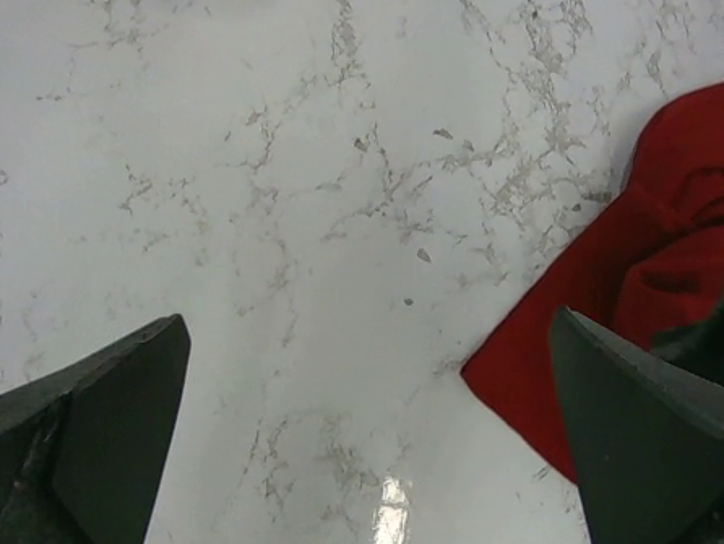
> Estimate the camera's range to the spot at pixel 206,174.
15.6 inches
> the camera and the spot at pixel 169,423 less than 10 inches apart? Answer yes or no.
Yes
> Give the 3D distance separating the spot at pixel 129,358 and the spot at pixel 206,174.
11.7 inches
